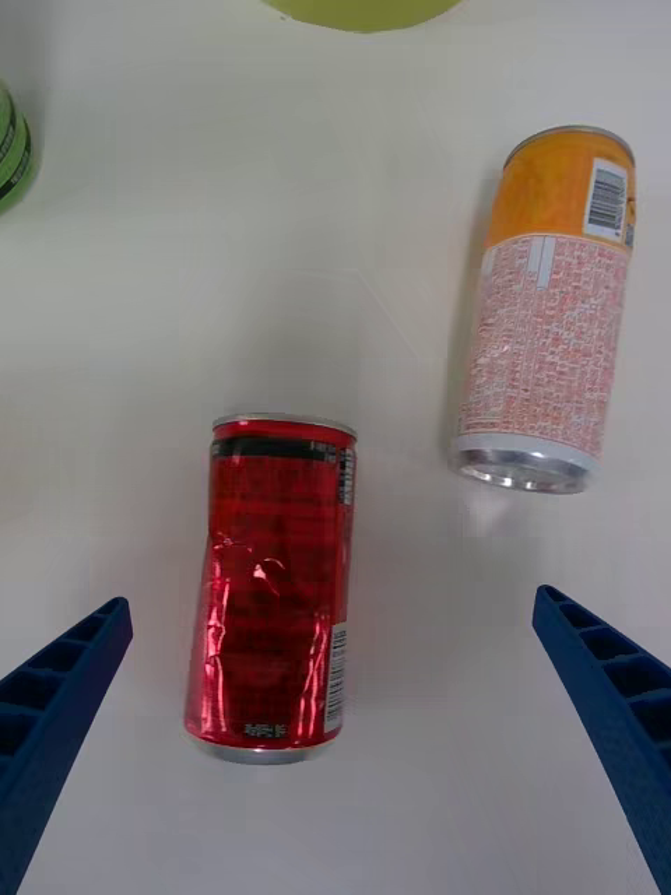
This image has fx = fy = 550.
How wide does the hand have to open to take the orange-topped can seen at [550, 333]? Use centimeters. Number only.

5.3

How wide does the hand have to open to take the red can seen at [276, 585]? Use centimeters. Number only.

4.6

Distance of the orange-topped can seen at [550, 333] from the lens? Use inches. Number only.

7.6

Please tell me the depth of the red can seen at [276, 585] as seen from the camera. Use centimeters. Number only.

16.5

